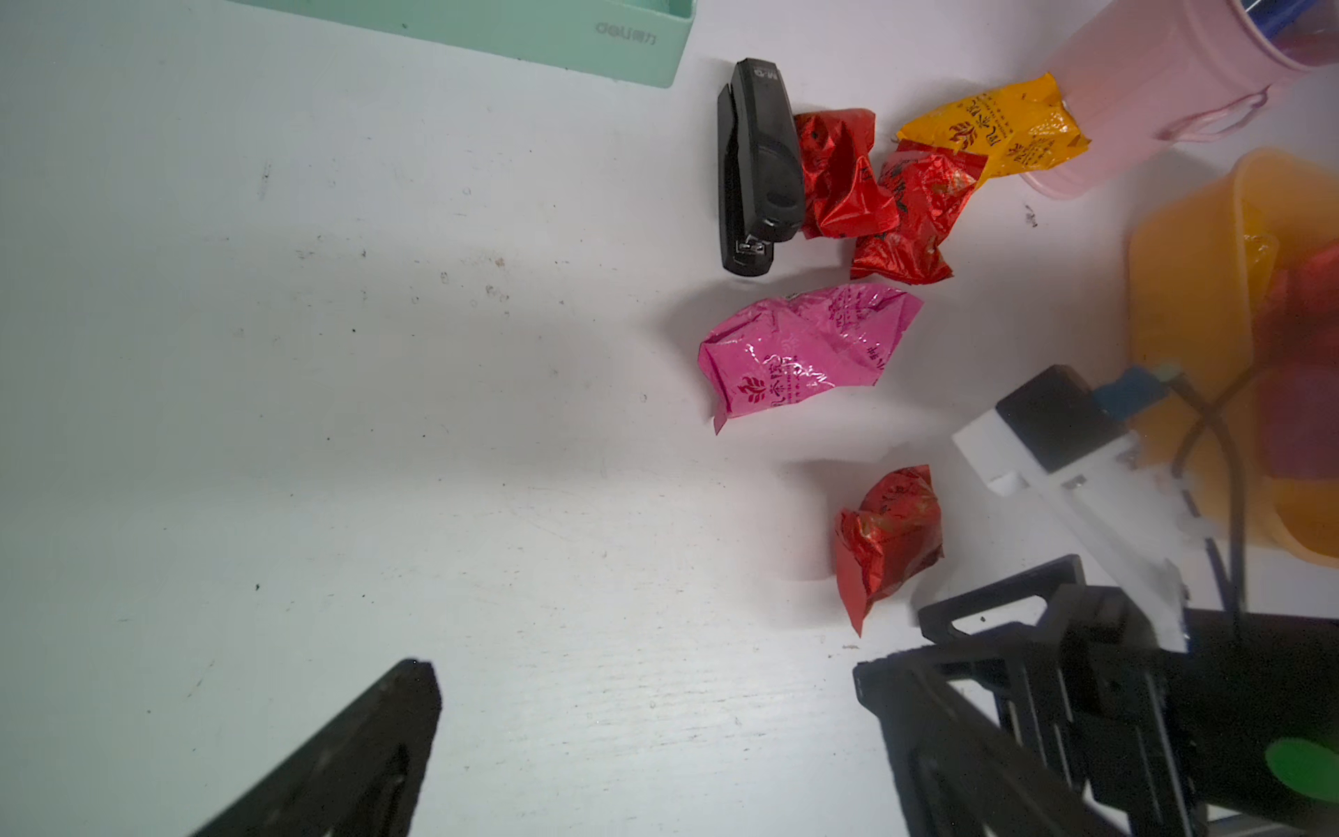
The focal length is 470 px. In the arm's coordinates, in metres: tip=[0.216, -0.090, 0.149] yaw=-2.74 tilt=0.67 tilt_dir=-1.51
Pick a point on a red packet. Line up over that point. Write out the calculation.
Red packet: at (890, 536)
Spot straight below the gripper: (592, 569)
Error right in the picture ≈ 0.138 m
Error up in the picture ≈ 0.015 m
Picture right, in the arm's axes = (cos(yaw), sin(yaw)) = (cos(-2.74), sin(-2.74)) = (-0.920, -0.391)
Picture up, in the arm's axes = (-sin(yaw), cos(yaw)) = (0.391, -0.920)
Move = error right × picture right + error up × picture up = 0.138 × (-0.920, -0.391) + 0.015 × (0.391, -0.920) = (-0.121, -0.068) m
Target = tip + move = (0.216, -0.090) + (-0.121, -0.068) = (0.095, -0.158) m
Distance to move = √((-0.121)² + (-0.068)²) = 0.139 m
Lined up before the move (within 0.02 m)? 0.139 ≥ 0.02, so no
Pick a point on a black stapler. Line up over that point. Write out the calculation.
Black stapler: at (755, 120)
Spot straight below the gripper: (592, 569)
Error right in the picture ≈ 0.076 m
Error up in the picture ≈ 0.212 m
Picture right, in the arm's axes = (cos(yaw), sin(yaw)) = (cos(-2.74), sin(-2.74)) = (-0.920, -0.391)
Picture up, in the arm's axes = (-sin(yaw), cos(yaw)) = (0.391, -0.920)
Move = error right × picture right + error up × picture up = 0.076 × (-0.920, -0.391) + 0.212 × (0.391, -0.920) = (0.013, -0.225) m
Target = tip + move = (0.216, -0.090) + (0.013, -0.225) = (0.229, -0.315) m
Distance to move = √(0.013² + (-0.225)²) = 0.225 m
Lined up before the move (within 0.02 m)? 0.225 ≥ 0.02, so no
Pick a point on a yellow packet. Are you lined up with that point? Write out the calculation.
Yellow packet: at (1015, 126)
Spot straight below the gripper: (592, 569)
Error right in the picture ≈ 0.238 m
Error up in the picture ≈ 0.233 m
Picture right, in the arm's axes = (cos(yaw), sin(yaw)) = (cos(-2.74), sin(-2.74)) = (-0.920, -0.391)
Picture up, in the arm's axes = (-sin(yaw), cos(yaw)) = (0.391, -0.920)
Move = error right × picture right + error up × picture up = 0.238 × (-0.920, -0.391) + 0.233 × (0.391, -0.920) = (-0.128, -0.307) m
Target = tip + move = (0.216, -0.090) + (-0.128, -0.307) = (0.088, -0.397) m
Distance to move = √((-0.128)² + (-0.307)²) = 0.333 m
Lined up (within 0.02 m)? 0.333 ≥ 0.02, so no
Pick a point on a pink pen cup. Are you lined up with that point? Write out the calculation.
Pink pen cup: at (1169, 71)
Spot straight below the gripper: (592, 569)
Error right in the picture ≈ 0.300 m
Error up in the picture ≈ 0.245 m
Picture right, in the arm's axes = (cos(yaw), sin(yaw)) = (cos(-2.74), sin(-2.74)) = (-0.920, -0.391)
Picture up, in the arm's axes = (-sin(yaw), cos(yaw)) = (0.391, -0.920)
Move = error right × picture right + error up × picture up = 0.300 × (-0.920, -0.391) + 0.245 × (0.391, -0.920) = (-0.180, -0.343) m
Target = tip + move = (0.216, -0.090) + (-0.180, -0.343) = (0.036, -0.433) m
Distance to move = √((-0.180)² + (-0.343)²) = 0.387 m
Lined up (within 0.02 m)? 0.387 ≥ 0.02, so no
